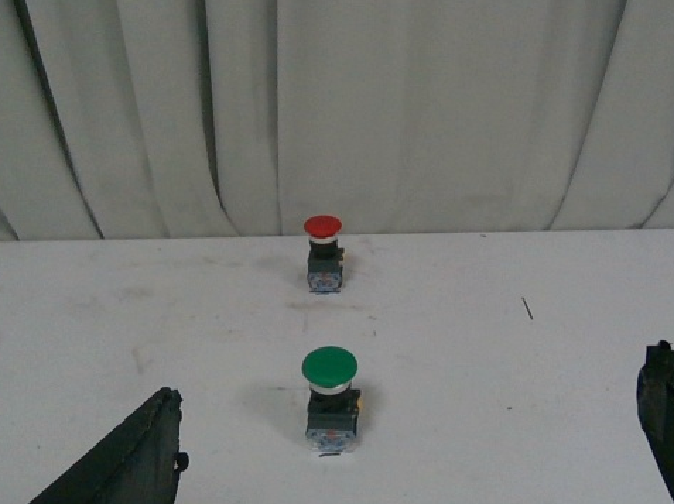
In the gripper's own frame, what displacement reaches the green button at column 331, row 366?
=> Left 1.6 cm, then down 18.4 cm, then forward 22.2 cm
